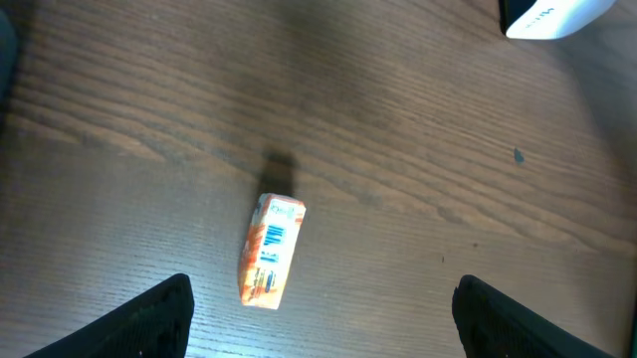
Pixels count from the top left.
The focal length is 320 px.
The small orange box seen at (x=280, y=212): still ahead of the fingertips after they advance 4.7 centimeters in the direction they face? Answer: Yes
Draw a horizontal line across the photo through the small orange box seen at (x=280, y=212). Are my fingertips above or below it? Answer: Below
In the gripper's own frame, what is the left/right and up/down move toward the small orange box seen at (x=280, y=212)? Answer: Left: 2.7 centimeters, then down: 4.3 centimeters
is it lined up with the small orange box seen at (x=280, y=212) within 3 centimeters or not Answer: No
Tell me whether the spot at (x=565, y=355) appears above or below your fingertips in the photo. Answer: Below
